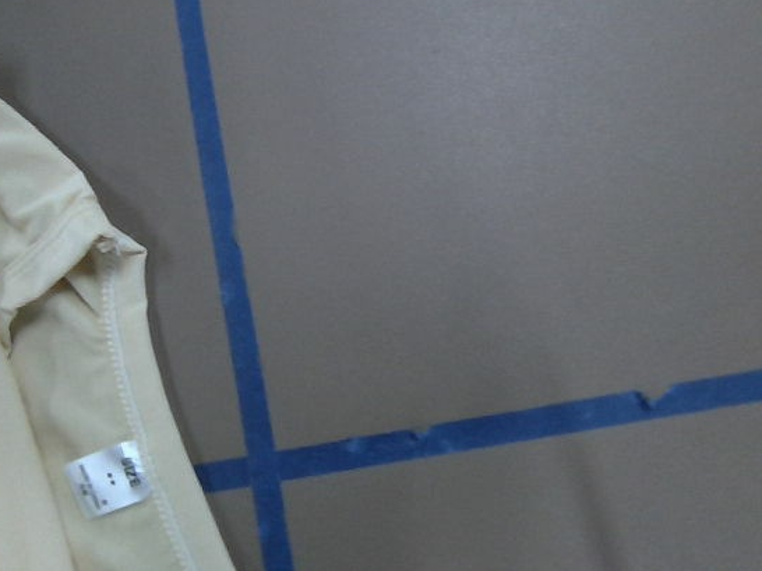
Tell me how far into the scene the small white label sits, measured from the camera. Use centimetres. Answer: 22.0
The small white label — how wide is it in reality in centimetres? Answer: 2.6
